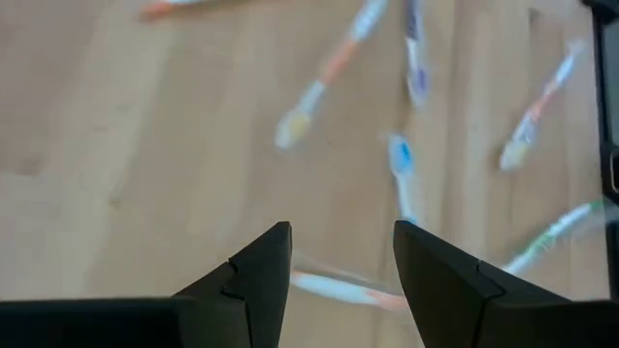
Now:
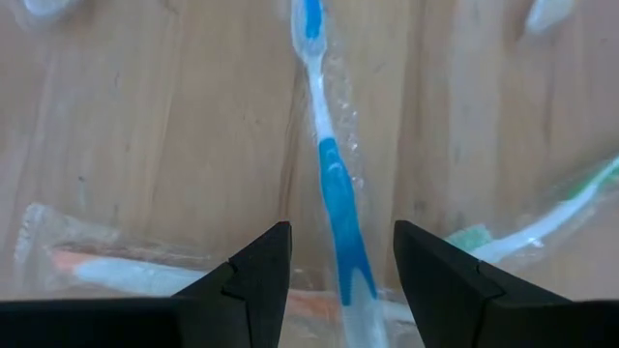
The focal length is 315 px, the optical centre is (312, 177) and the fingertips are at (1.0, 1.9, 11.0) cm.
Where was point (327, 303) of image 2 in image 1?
[403, 302]
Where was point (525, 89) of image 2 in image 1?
[499, 199]
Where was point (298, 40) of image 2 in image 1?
[395, 165]
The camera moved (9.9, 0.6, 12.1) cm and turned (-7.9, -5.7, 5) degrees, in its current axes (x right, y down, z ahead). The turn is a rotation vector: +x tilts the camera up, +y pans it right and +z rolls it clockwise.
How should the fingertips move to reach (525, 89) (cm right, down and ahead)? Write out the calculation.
Same point in image 1: (499, 199)
Lens distortion: small
With the camera's turn undone = (499, 199) rotated by (7.9, 5.7, -5) degrees = (544, 137)
Disparity in y = 137 − 89 = 48 px
Pixels from centre = 137 − 177 = -40 px
Depth = (focal length × move down − pixels from centre × move ahead) ÷ disparity = (315 × 0.6 − (-40) × 12.1) ÷ 48 = (189 − (-484)) ÷ 48 = 673 ÷ 48 = 14.0 cm
Right of the camera ≈ 9.6 cm
Down from the camera ≈ -4.0 cm
Offset = (right, down, depth) − fingertips = (9.6, -4.0, 14.0) − (1.0, 1.9, 11.0) = (8.6, -5.9, 3.0) cm
Would the fingertips close on that exact spot? no
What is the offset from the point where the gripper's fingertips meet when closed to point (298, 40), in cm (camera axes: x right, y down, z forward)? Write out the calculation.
Same point in image 1: (395, 165)
Lens distortion: small
With the camera's turn undone = (395, 165) rotated by (7.9, 5.7, -5) degrees = (428, 111)
Disparity in x = 428 − 298 = 130 px
Pixels from centre = 428 − 312 = 116 px
Depth = (focal length × move right − pixels from centre × move ahead) ÷ disparity = (315 × 9.9 − 116 × 12.1) ÷ 130 = (3118.5 − 1403.6) ÷ 130 = 1714.9 ÷ 130 = 13.2 cm
Right of the camera = (x − centre x) × depth ÷ focal length = (298 − 312) × 13.2 ÷ 315 = -0.6 cm
Down from the camera = (y − centre y) × depth ÷ focal length = (40 − 177) × 13.2 ÷ 315 = -5.7 cm
Offset = (right, down, depth) − fingertips = (-0.6, -5.7, 13.2) − (1.0, 1.9, 11.0) = (-1.6, -7.6, 2.2) cm
Would the fingertips close on that exact spot? no
